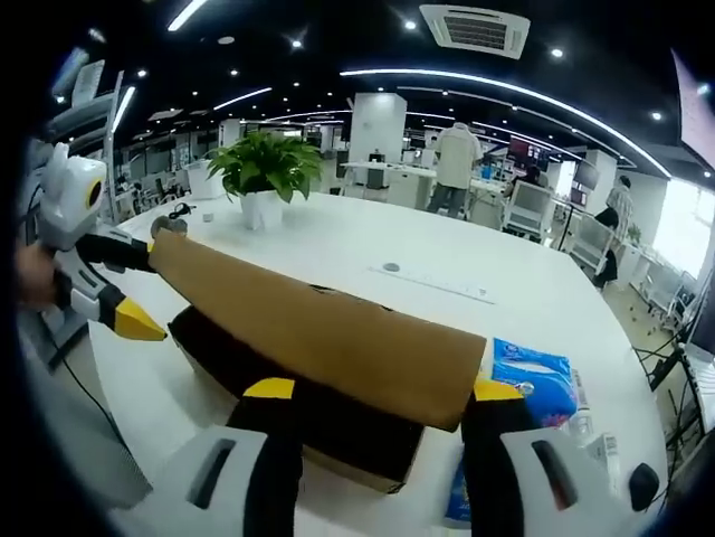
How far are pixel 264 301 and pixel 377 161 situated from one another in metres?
5.459

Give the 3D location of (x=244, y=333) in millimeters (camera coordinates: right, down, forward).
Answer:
(-63, 29, 97)

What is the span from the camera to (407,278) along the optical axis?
0.505 m

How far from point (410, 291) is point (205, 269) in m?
0.382

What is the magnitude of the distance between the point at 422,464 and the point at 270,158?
73.4cm

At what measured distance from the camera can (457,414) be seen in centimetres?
7.0

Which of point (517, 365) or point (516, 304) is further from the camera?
point (516, 304)

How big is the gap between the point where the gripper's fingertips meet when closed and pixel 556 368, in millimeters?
252

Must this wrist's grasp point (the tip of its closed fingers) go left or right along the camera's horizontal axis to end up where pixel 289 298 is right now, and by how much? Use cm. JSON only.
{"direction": "left", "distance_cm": 5.0}

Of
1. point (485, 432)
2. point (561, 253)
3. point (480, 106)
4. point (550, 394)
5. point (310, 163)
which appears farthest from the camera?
point (480, 106)

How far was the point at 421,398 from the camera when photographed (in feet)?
0.243

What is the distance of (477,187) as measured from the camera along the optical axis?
2.696m

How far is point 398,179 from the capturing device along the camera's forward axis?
3.064m

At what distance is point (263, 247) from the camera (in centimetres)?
57.3

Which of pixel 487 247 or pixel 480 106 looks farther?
pixel 480 106

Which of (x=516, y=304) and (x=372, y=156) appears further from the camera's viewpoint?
(x=372, y=156)

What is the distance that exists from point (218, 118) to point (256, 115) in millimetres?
1258

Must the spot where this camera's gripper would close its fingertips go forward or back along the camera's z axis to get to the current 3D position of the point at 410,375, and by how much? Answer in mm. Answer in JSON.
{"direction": "back", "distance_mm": 50}

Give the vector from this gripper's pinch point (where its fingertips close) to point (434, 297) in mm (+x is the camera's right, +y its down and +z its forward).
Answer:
(102, -9, 322)

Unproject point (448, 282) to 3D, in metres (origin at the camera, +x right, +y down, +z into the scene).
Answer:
(0.160, 0.020, 0.504)

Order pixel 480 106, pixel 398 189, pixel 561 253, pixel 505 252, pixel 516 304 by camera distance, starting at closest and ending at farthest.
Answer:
pixel 516 304 < pixel 505 252 < pixel 561 253 < pixel 398 189 < pixel 480 106

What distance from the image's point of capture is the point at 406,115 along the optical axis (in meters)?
5.236

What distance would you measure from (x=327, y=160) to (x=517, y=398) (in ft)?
20.716

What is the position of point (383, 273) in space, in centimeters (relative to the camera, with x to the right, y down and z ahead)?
(1.6, 0.0, 51.0)

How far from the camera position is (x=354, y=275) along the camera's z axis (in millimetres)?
492

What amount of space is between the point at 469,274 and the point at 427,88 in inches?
211.33

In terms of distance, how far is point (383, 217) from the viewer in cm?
87.3
